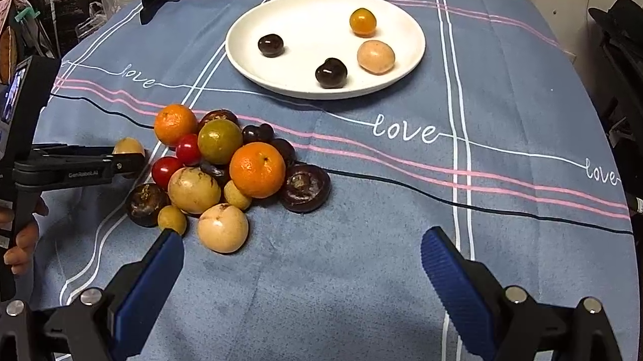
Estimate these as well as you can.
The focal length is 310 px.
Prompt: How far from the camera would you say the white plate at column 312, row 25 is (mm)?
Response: It's roughly 433 mm from the lens.

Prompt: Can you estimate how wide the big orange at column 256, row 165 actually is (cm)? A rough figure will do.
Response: I'd estimate 4 cm.

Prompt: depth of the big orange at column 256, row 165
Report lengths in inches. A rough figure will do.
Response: Around 9 in.

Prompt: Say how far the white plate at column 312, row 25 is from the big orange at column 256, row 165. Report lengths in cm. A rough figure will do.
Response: About 28 cm, straight-line.

